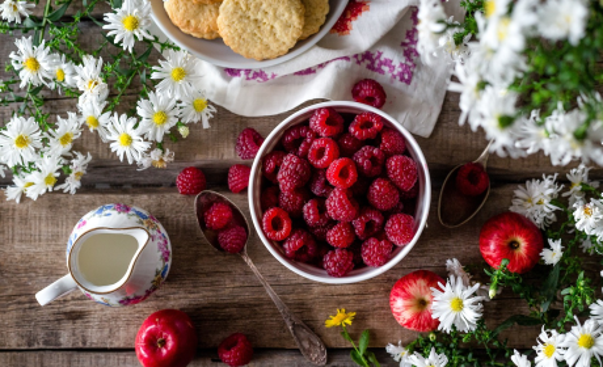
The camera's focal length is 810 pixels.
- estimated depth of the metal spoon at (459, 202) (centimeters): 58.7
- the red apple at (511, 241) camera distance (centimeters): 56.4
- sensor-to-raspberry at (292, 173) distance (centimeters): 53.1
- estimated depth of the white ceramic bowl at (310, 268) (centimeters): 55.0
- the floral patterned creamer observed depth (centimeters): 54.3
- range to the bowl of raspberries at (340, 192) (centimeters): 52.5
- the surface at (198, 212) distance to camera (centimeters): 58.9
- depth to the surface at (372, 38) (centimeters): 56.8
